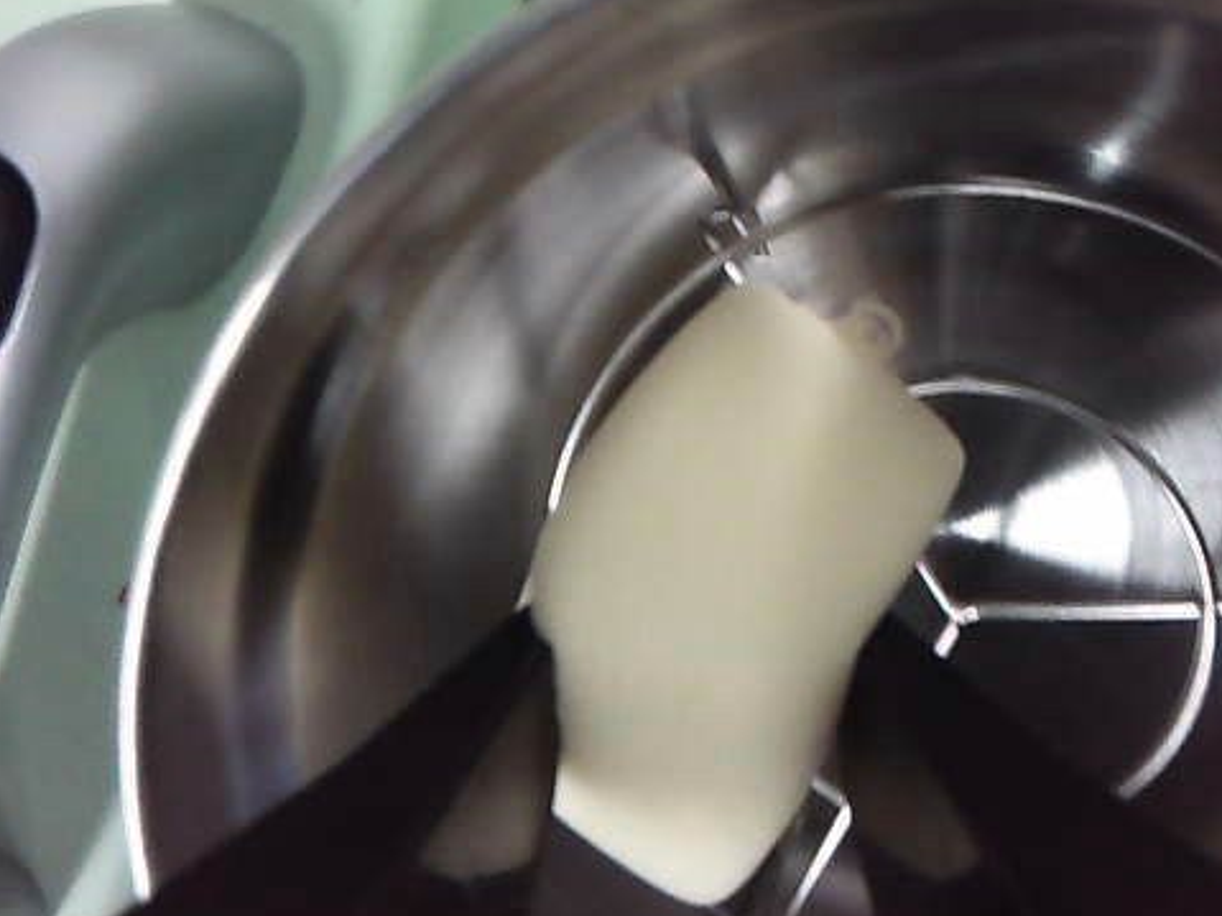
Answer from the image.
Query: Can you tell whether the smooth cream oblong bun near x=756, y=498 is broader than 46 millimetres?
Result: No
